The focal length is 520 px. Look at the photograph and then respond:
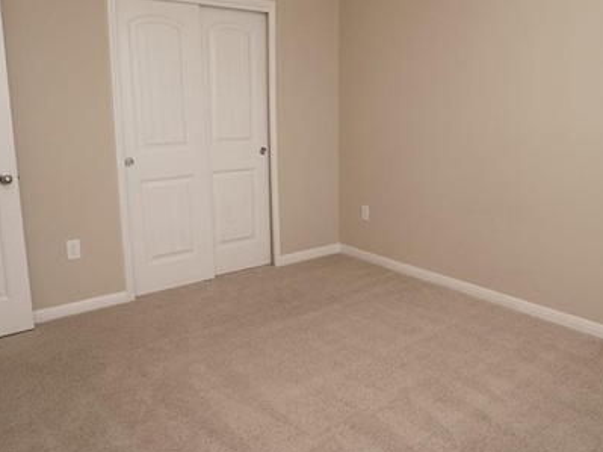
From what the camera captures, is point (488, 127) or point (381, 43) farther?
point (381, 43)

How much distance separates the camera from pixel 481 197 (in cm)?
329

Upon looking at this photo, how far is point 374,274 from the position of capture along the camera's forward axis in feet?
13.0

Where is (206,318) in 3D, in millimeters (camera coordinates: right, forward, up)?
(-566, 3284, -556)

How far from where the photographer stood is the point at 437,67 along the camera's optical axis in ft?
11.2

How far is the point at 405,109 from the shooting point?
3708 millimetres

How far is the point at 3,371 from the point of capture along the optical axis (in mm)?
2736

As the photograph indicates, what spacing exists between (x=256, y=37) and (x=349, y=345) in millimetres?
2370

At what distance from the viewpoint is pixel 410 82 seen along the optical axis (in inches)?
143

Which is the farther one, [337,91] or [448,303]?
[337,91]

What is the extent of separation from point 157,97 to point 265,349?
1.81m

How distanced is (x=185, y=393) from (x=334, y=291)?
1436 millimetres

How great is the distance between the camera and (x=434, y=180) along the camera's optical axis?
11.8ft

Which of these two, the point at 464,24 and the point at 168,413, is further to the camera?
the point at 464,24

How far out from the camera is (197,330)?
10.2 ft

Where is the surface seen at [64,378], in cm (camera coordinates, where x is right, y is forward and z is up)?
(-111, 264, -72)

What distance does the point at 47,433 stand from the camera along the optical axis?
7.33 feet

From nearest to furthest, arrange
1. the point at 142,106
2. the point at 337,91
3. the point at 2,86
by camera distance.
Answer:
the point at 2,86
the point at 142,106
the point at 337,91

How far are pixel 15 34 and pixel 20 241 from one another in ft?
3.70

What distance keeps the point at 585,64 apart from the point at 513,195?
0.87 metres

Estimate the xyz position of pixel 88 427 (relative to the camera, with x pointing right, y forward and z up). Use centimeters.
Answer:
(-85, 225, -81)

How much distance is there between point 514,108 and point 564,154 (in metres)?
0.42

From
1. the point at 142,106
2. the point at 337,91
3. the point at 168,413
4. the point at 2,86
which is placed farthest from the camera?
the point at 337,91
